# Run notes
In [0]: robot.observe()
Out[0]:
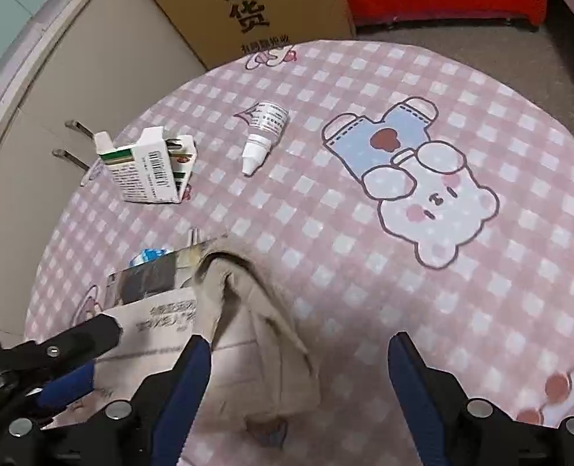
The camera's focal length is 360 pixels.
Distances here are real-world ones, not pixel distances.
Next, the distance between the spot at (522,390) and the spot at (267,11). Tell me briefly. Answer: Straight line: 0.982 meters.
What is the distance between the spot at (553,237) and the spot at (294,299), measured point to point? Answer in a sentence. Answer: They're about 0.168 meters apart.
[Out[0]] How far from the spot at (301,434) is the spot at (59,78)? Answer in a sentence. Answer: It's about 0.742 meters.
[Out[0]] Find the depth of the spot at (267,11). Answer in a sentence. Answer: I'd say 0.829 meters.
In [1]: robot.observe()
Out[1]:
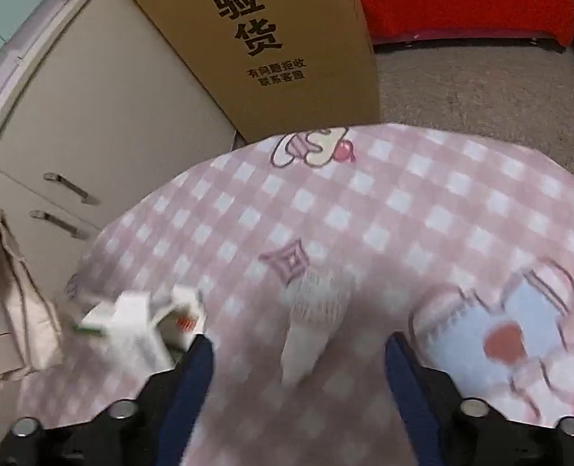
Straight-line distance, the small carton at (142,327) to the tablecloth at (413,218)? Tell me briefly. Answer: Best guess: 0.145 meters.
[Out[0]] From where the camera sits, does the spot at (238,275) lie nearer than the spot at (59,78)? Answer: yep
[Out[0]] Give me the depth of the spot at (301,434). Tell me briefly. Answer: Around 0.185 meters.
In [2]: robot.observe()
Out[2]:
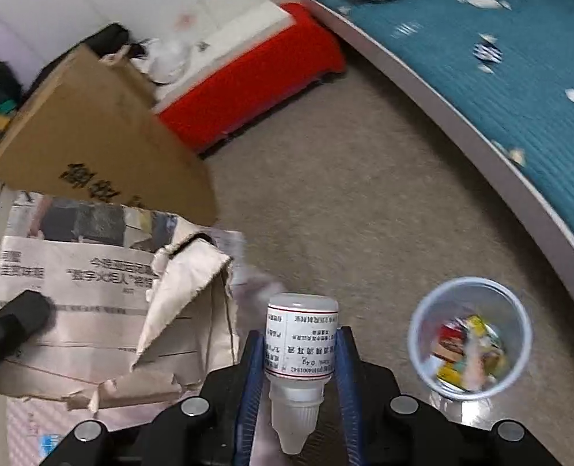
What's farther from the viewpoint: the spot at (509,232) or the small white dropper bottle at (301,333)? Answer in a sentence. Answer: The spot at (509,232) sits farther back.
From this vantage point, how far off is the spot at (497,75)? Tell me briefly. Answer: Somewhere near 0.640 meters.
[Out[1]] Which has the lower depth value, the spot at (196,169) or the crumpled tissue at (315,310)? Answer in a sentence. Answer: The crumpled tissue at (315,310) is nearer.
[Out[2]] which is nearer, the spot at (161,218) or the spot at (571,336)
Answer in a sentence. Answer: It looks like the spot at (161,218) is nearer.
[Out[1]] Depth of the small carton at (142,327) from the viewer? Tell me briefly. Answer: 0.156 meters from the camera.
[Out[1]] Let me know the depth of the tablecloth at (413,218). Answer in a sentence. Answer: It's roughly 0.174 meters from the lens.
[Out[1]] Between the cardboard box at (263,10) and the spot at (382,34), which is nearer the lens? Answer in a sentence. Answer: The cardboard box at (263,10) is in front.
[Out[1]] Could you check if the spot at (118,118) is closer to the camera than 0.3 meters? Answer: nope
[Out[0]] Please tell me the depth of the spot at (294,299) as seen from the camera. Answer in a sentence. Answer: The camera is 0.219 meters from the spot at (294,299).
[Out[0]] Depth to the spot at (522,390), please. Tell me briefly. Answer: Looks like 0.150 meters.
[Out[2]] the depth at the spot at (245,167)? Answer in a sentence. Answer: Its depth is about 1.486 meters.
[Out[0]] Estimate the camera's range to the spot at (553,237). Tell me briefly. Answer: Somewhere near 0.171 meters.
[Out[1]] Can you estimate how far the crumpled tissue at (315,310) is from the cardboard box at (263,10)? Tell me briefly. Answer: Looks like 0.737 meters.
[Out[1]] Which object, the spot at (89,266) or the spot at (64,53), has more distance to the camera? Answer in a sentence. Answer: The more distant is the spot at (64,53).
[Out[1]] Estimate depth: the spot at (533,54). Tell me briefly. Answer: Close to 0.940 meters.
